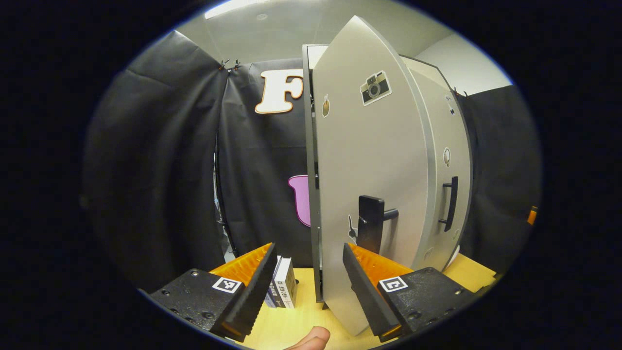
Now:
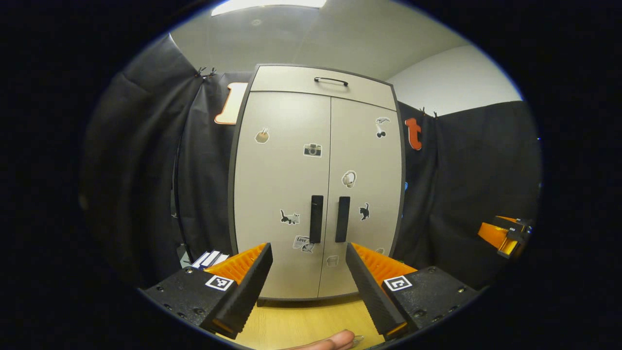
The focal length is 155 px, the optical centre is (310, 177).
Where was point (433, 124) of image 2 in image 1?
[466, 103]
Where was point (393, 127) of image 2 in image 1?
[455, 106]
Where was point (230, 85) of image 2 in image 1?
[263, 74]
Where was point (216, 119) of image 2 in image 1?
[257, 109]
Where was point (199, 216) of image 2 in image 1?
[250, 217]
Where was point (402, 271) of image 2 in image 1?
on the gripper
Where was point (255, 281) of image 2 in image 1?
on the gripper
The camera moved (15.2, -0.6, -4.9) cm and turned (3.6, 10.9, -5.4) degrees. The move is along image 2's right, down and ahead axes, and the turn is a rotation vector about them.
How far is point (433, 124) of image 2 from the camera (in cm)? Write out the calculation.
In image 1: (466, 103)
Lens distortion: too large to triangulate
Depth ≈ 86.7 cm
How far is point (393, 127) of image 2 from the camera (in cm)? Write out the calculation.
In image 1: (455, 106)
Lens distortion: too large to triangulate
Depth ≈ 44.2 cm
